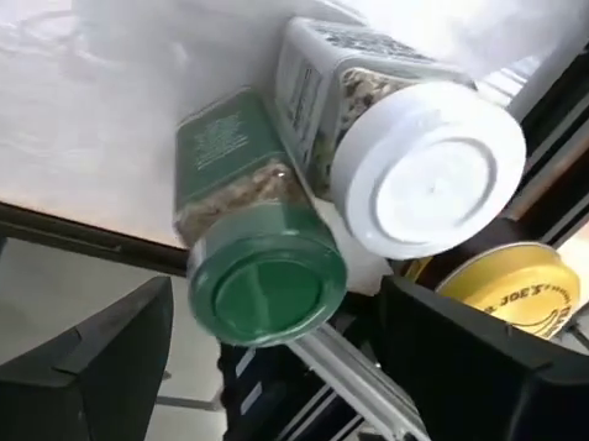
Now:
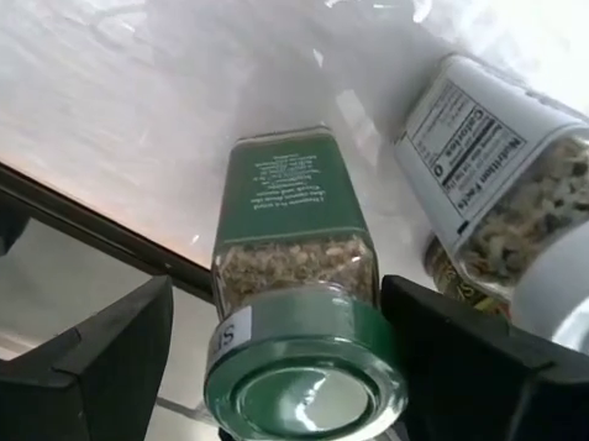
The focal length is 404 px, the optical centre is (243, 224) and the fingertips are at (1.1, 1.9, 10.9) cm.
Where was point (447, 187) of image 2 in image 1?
[296, 126]
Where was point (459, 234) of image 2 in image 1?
[305, 162]
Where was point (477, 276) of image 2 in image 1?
[320, 193]
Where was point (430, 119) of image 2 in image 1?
[282, 76]
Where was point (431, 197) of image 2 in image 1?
[290, 137]
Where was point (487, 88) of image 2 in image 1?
[307, 40]
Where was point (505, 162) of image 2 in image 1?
[317, 98]
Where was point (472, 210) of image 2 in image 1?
[307, 141]
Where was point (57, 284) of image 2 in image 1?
[46, 307]
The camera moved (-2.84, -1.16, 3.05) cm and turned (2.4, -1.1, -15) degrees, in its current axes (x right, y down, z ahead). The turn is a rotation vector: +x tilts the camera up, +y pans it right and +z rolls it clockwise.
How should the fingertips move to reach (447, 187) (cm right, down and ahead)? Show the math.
Same point in image 1: (296, 126)
Lens distortion: small
Corrected for the turn = (296, 126) rotated by (-2.4, 1.1, 15) degrees = (325, 161)
Parallax in x = 325 - 447 = -122 px
Pixels from centre = 325 - 243 = 82 px
Depth = (focal length * move right - pixels from centre * move ahead) / parallax = (404 * (-2.84) - 82 * 3.05) / (-122) = (-1147.36 - 250.1) / (-122) = -1397.46 / (-122) = 11.5 cm
Right of the camera = (x - centre x) * depth / focal length = (447 - 243) * 11.5 / 404 = 5.8 cm
Down from the camera = (y - centre y) * depth / focal length = (187 - 224) * 11.5 / 404 = -1.1 cm
Offset = (right, down, depth) - fingertips = (5.8, -1.1, 11.5) - (1.1, 1.9, 10.9) = (4.7, -3.0, 0.6) cm
Between the fingers? no
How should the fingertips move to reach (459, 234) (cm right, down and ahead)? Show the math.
Same point in image 1: (305, 162)
Lens distortion: small
Corrected for the turn = (305, 162) rotated by (-2.4, 1.1, 15) degrees = (324, 198)
Parallax in x = 324 - 459 = -135 px
Pixels from centre = 324 - 243 = 81 px
Depth = (focal length * move right - pixels from centre * move ahead) / parallax = (404 * (-2.84) - 81 * 3.05) / (-135) = (-1147.36 - 247.05) / (-135) = -1394.41 / (-135) = 10.3 cm
Right of the camera = (x - centre x) * depth / focal length = (459 - 243) * 10.3 / 404 = 5.5 cm
Down from the camera = (y - centre y) * depth / focal length = (234 - 224) * 10.3 / 404 = 0.3 cm
Offset = (right, down, depth) - fingertips = (5.5, 0.3, 10.3) - (1.1, 1.9, 10.9) = (4.4, -1.6, -0.6) cm
Between the fingers? maybe
